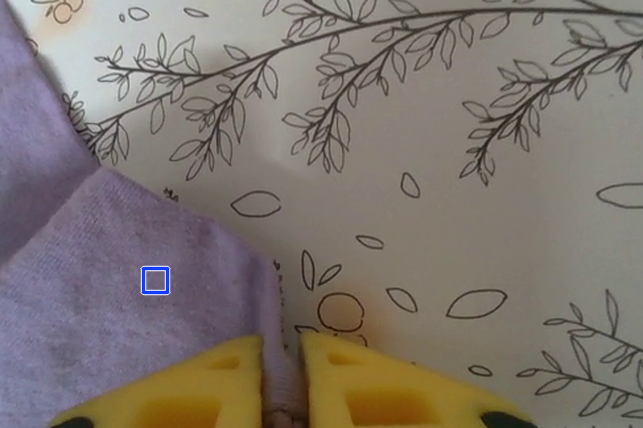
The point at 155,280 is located 2.8 cm from the end effector's fingertips.
